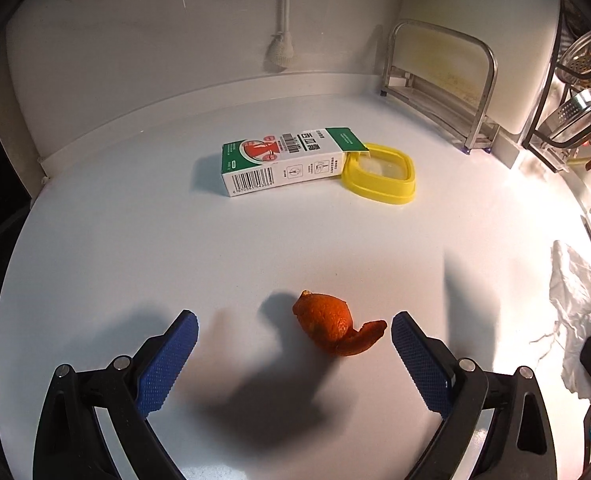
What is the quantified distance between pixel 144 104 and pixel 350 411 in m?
0.438

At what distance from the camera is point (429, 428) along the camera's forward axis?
0.289ft

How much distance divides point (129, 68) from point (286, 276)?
1.221ft

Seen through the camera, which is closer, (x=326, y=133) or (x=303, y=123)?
(x=326, y=133)

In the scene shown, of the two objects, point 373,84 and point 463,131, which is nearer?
point 463,131

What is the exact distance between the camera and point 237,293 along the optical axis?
14.4 cm

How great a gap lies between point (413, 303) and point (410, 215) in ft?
0.265

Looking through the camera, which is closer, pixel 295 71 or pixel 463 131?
pixel 463 131

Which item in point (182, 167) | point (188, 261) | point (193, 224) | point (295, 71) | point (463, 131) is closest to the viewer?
point (188, 261)

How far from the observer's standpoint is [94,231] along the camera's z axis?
0.578ft

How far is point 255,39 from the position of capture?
27.0 cm

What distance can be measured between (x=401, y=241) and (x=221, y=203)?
14.6cm

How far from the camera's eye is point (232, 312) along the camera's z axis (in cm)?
13.5

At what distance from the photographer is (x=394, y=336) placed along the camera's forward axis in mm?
105

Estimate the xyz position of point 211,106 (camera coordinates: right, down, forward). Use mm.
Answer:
(-132, -213, 326)

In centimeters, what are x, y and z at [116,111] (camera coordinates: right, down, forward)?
(-28.1, -20.5, 26.3)

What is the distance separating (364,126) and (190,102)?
26.2 cm

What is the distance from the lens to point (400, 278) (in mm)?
150

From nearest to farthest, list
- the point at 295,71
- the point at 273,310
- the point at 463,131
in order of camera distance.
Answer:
the point at 273,310, the point at 463,131, the point at 295,71

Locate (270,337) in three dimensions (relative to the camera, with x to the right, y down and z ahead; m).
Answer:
(-0.014, 0.054, 0.127)

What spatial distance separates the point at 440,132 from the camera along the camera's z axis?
0.300 metres

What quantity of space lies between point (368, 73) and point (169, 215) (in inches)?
16.66

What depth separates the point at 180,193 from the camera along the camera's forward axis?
8.01 inches
